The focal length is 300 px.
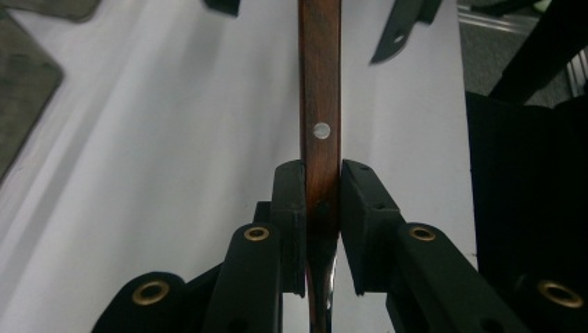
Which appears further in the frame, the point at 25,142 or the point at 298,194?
the point at 25,142

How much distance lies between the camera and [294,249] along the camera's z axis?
2.92 inches

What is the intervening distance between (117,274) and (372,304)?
0.13 m

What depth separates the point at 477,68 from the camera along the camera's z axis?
98.9 centimetres

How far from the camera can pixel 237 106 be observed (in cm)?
19.0

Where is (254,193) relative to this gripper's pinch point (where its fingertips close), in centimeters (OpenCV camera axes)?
(-3.2, 0.8, 5.7)

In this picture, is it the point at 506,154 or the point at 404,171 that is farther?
the point at 506,154

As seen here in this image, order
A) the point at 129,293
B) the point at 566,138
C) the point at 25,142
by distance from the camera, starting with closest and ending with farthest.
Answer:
the point at 129,293
the point at 25,142
the point at 566,138

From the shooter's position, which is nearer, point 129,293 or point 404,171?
point 129,293

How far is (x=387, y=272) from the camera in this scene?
0.243 feet

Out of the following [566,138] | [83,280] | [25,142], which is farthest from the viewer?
[566,138]

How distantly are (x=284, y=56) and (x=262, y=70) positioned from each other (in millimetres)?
19

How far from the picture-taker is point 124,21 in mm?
208

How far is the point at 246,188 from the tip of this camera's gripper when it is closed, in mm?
68

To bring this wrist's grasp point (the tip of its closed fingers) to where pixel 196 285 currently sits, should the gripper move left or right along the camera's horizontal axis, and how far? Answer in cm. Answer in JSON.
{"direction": "left", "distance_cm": 3.1}

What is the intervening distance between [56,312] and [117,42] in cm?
16.4

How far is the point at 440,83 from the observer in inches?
8.14

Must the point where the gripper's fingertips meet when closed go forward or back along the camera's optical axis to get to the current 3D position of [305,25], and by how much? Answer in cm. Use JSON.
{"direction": "back", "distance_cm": 2.3}

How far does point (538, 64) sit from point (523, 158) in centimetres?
19.1

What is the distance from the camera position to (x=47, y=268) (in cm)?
14.9

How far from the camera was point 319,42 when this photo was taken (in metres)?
0.09

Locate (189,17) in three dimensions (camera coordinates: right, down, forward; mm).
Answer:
(-75, -106, 213)

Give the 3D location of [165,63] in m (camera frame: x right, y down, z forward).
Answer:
(-0.085, -0.068, 0.198)

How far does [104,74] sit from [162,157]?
0.239 feet

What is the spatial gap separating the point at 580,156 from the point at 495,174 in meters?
0.07

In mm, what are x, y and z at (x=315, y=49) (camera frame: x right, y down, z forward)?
(6, -35, 90)

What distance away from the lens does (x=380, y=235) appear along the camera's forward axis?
72 millimetres
